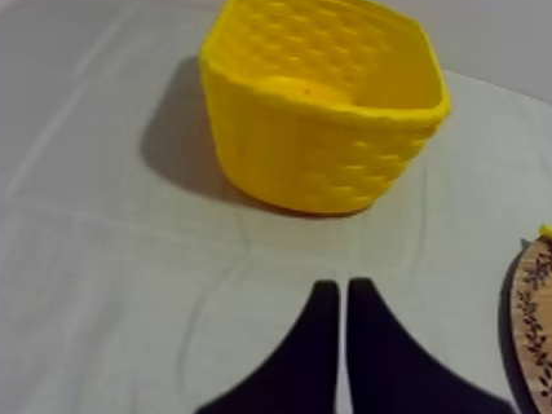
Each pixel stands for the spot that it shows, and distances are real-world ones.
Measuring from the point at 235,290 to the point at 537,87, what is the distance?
57.1cm

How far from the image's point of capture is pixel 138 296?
0.323 m

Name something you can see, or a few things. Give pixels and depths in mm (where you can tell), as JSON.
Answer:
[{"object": "basket", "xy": [322, 95]}, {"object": "board", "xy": [541, 337], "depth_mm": 341}]

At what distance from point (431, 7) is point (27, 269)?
570 millimetres

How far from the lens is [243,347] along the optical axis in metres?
0.310

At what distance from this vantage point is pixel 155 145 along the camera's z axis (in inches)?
17.43

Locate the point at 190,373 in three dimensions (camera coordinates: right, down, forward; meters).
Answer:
(-0.053, 0.100, 0.289)

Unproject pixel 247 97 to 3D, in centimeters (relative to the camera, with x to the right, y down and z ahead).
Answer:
(-1.9, -7.2, 32.5)

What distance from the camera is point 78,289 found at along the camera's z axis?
1.045 feet

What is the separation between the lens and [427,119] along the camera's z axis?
333mm

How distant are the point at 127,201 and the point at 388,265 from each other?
0.214 metres

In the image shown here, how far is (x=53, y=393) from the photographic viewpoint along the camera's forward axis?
0.849 ft

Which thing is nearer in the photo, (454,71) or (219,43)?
(219,43)

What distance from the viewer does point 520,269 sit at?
1.276ft

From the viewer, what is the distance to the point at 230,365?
0.298 meters

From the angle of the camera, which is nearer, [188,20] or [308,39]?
[308,39]

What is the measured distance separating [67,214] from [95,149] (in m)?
0.081

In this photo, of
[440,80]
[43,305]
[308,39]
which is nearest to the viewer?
[43,305]
